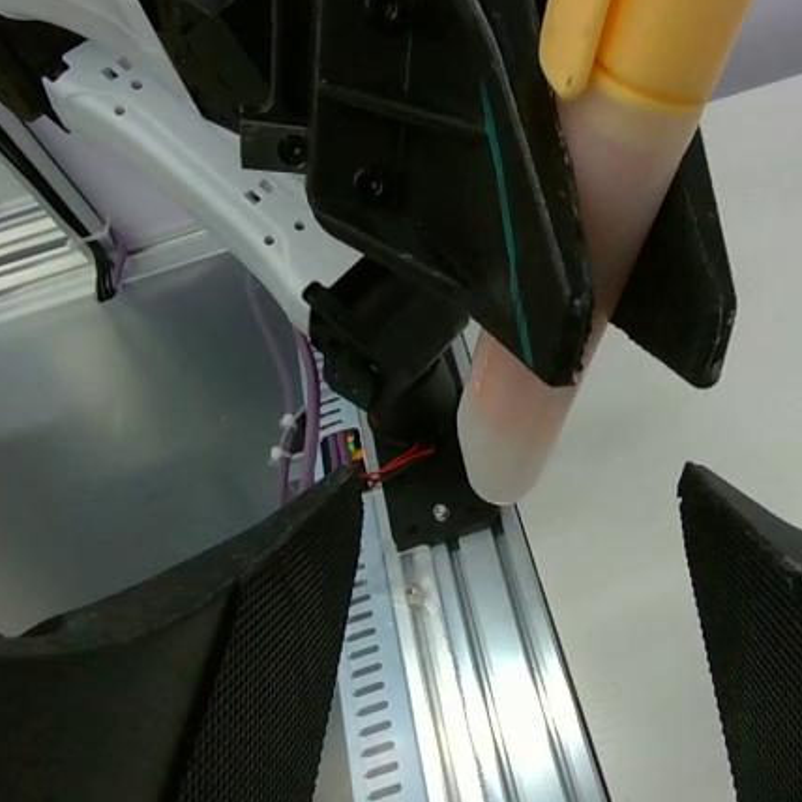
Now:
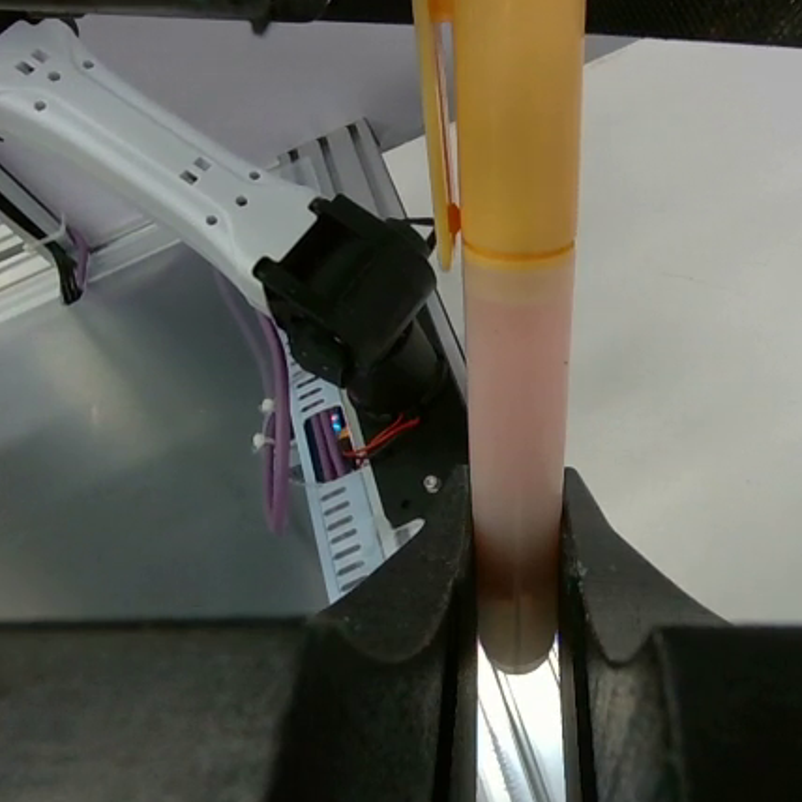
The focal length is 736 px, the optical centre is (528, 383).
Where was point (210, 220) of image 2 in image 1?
[268, 240]
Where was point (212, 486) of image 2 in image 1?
[223, 492]
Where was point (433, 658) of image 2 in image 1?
on the gripper
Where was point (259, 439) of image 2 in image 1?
[276, 451]
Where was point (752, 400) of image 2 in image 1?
[753, 464]
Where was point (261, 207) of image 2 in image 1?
[315, 236]
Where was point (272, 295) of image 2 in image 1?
[317, 318]
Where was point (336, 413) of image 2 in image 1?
[352, 434]
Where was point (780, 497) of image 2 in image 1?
hidden
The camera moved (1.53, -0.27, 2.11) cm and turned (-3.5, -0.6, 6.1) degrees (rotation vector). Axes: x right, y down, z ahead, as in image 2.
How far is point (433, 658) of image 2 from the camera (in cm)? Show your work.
Same point in image 1: it moves with the camera, so can't triangulate
Estimated depth ≈ 6.2 cm
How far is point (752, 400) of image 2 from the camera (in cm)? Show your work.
Same point in image 1: (753, 464)
Lens distortion: small
With the camera's turn undone = (753, 464) rotated by (3.5, 0.6, -6.1) degrees = (766, 394)
Parallax in x = 766 - 752 = 14 px
Pixels from centre = 766 - 528 = 238 px
Depth = (focal length · move right - pixels from centre · move ahead) / parallax = (736 · 1.53 - 238 · 2.11) / 14 = (1126.08 - 502.18) / 14 = 623.9 / 14 = 44.6 cm
